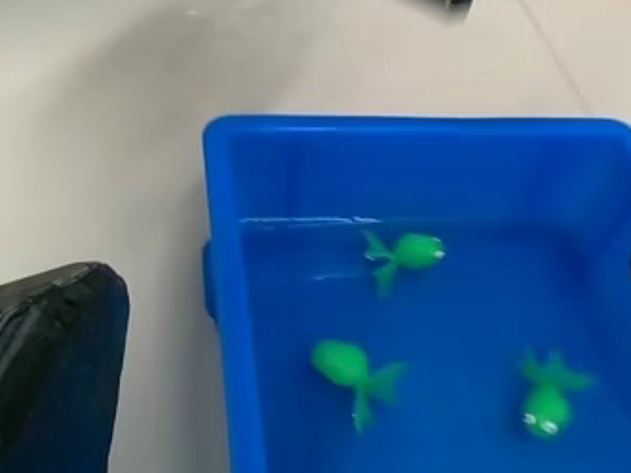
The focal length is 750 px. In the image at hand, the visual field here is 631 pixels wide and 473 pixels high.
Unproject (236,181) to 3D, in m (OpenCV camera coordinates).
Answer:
(-0.033, -0.023, 0.316)

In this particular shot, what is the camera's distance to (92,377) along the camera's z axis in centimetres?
8.3

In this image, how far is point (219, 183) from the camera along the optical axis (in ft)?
0.896

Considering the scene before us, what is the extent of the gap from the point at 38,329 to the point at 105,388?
0.019 meters

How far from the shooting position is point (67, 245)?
14.06 inches

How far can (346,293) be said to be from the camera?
1.099 ft

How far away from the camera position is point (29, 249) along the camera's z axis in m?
0.355

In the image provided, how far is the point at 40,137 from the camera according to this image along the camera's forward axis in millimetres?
401

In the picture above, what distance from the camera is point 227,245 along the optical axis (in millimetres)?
260

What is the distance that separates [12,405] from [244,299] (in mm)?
189

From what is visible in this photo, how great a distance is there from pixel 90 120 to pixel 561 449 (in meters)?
0.291

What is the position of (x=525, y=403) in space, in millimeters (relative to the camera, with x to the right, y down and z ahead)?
(88, 70, 314)

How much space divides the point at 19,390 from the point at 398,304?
27.9 centimetres

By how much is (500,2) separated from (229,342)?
404 mm

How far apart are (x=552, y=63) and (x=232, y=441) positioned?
38.8 centimetres

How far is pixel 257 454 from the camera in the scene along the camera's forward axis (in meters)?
0.222

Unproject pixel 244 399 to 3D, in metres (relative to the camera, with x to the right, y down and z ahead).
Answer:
(-0.022, 0.050, 0.231)

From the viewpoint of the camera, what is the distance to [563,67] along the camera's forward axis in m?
0.511
